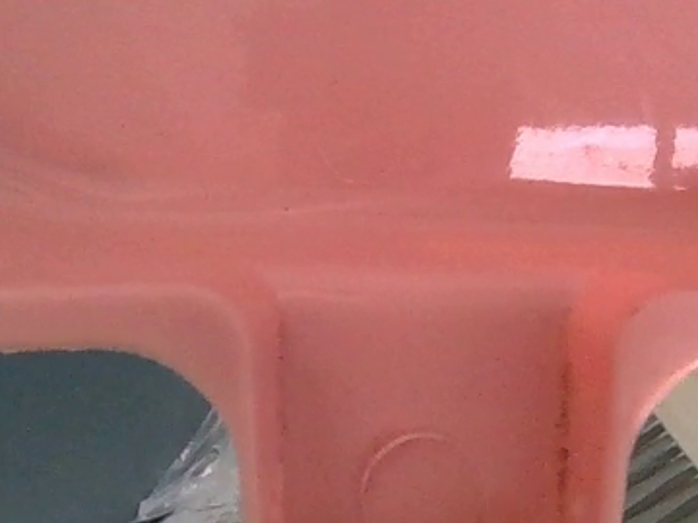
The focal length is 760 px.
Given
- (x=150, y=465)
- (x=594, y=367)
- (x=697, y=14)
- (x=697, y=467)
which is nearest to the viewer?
(x=594, y=367)

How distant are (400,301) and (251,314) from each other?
10 millimetres

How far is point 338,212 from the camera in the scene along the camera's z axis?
0.080 m

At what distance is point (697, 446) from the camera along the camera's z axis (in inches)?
9.92

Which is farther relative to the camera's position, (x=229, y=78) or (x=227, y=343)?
(x=229, y=78)

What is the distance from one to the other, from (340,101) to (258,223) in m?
0.016

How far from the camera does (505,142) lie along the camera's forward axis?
0.081 m

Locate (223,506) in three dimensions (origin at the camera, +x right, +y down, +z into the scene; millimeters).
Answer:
(-55, 109, 334)

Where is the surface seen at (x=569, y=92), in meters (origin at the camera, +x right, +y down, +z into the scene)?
(0.023, -0.018, 0.079)

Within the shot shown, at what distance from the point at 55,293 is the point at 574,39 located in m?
0.056

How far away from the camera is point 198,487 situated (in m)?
0.333

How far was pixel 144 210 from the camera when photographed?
0.261 feet

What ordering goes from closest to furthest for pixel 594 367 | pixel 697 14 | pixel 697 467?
pixel 594 367
pixel 697 14
pixel 697 467

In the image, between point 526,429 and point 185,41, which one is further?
point 185,41

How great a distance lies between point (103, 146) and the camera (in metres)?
0.083

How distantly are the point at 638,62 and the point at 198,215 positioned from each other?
1.89 inches

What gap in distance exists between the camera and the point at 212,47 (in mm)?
81

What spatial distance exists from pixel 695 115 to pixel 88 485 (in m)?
0.250

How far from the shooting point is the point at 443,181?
81 millimetres

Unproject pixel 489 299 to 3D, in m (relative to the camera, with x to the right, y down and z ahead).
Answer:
(0.010, 0.003, 0.052)

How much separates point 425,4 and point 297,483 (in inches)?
1.97

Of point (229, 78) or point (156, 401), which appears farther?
point (156, 401)

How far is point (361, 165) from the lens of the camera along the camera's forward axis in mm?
82
